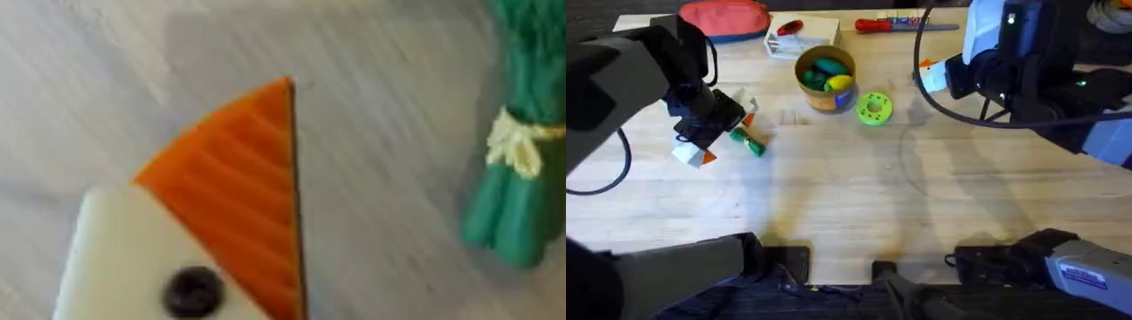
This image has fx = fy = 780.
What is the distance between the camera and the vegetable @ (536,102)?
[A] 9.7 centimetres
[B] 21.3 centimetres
[B]
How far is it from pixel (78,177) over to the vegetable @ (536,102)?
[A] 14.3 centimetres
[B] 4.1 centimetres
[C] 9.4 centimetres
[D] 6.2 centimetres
[A]
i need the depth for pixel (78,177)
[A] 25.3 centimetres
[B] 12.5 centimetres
[A]
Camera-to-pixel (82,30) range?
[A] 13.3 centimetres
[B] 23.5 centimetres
[B]
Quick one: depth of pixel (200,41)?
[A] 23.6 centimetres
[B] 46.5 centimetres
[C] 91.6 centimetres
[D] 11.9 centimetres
[A]
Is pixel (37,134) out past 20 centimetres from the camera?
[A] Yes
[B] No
[A]
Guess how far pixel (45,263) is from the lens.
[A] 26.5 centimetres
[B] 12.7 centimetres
[A]
